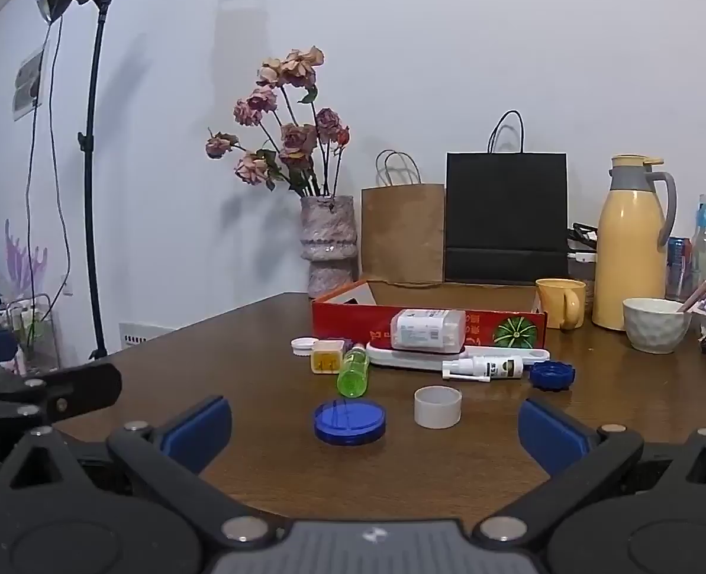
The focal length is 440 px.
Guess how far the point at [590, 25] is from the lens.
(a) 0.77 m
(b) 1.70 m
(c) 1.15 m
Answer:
(a)
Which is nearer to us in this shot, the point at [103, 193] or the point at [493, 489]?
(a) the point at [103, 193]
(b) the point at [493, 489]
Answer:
(b)
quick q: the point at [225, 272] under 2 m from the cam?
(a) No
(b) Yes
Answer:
(b)
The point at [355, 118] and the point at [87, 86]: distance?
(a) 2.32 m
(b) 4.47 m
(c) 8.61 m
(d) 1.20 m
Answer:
(d)
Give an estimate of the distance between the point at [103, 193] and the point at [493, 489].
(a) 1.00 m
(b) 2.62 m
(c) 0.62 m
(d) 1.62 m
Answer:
(d)
